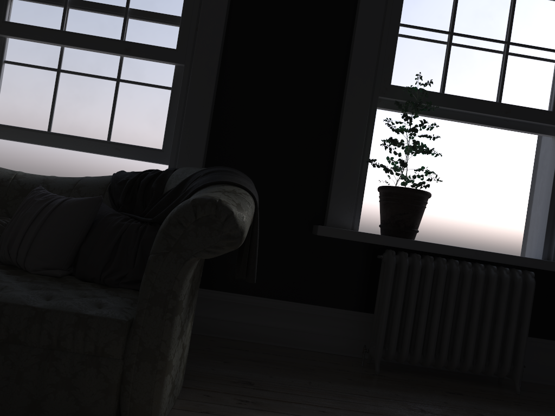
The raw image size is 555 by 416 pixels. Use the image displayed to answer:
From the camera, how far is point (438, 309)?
319 cm

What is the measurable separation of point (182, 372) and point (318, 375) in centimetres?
102

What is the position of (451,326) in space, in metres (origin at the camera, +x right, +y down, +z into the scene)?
(1.16, 0.72, 3.20)

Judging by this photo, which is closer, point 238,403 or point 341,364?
point 238,403

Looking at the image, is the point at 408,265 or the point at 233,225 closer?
the point at 233,225

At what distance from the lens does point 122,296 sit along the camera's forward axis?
2.22 m

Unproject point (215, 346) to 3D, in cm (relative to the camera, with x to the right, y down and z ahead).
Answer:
(-42, 87, 322)

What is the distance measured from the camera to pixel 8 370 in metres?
1.83

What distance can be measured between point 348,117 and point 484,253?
1.34 meters

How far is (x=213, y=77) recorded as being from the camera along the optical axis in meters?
3.40

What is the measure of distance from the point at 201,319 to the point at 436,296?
5.41 ft

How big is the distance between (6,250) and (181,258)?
1.15 metres

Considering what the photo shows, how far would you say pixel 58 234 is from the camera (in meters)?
2.41

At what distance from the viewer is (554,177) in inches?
138

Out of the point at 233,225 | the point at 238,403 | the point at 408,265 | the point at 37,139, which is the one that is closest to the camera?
the point at 233,225

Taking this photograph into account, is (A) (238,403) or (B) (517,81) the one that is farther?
(B) (517,81)

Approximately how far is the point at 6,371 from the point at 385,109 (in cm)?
287

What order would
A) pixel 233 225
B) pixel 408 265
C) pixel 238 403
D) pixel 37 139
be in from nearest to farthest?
pixel 233 225 < pixel 238 403 < pixel 408 265 < pixel 37 139

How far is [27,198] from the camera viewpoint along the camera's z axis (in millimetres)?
2618

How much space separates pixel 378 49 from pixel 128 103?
6.05 feet

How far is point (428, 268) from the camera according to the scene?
10.5 feet

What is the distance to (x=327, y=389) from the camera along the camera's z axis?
2.70m

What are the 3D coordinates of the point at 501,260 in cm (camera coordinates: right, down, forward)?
(154, 30, 330)
